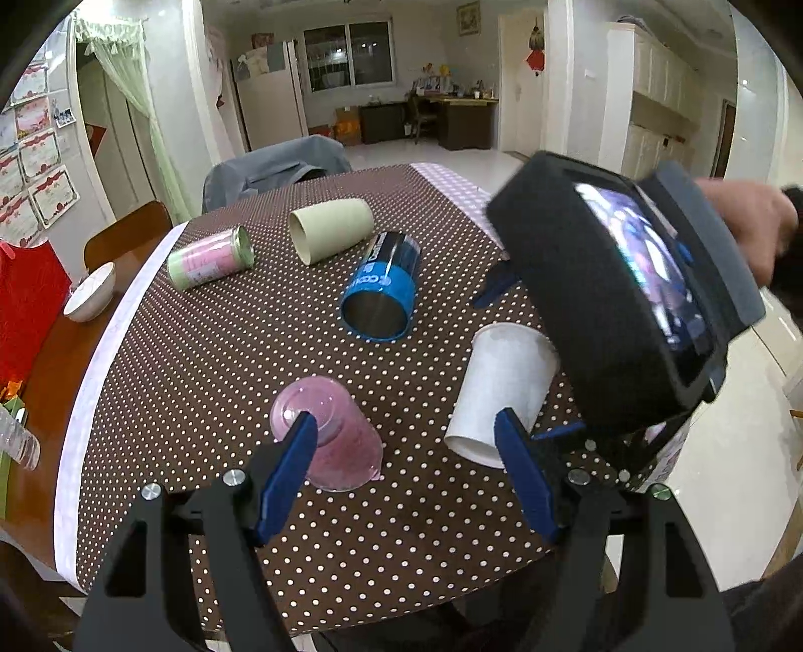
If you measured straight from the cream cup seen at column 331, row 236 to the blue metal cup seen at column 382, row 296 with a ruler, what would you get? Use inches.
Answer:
6.6 in.
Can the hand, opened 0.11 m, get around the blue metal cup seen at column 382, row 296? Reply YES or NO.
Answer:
YES.
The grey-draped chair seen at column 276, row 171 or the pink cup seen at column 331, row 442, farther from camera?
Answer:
The grey-draped chair.
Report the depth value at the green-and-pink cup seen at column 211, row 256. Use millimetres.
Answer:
367 mm.
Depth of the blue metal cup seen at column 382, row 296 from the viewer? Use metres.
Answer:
0.261 m.
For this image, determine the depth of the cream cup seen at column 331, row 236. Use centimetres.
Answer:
37.8 cm.
